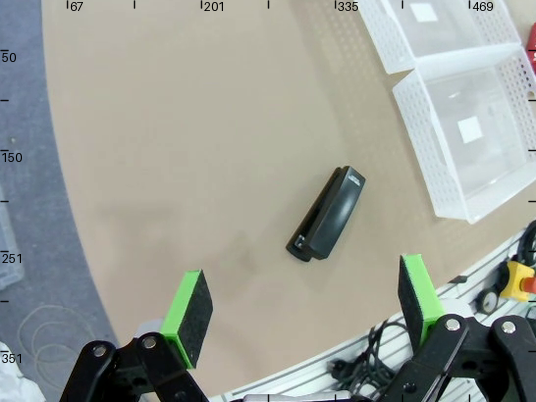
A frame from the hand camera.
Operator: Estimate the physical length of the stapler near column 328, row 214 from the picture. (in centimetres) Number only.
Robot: 12.0
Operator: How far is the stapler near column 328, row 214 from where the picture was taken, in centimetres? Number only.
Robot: 37.8
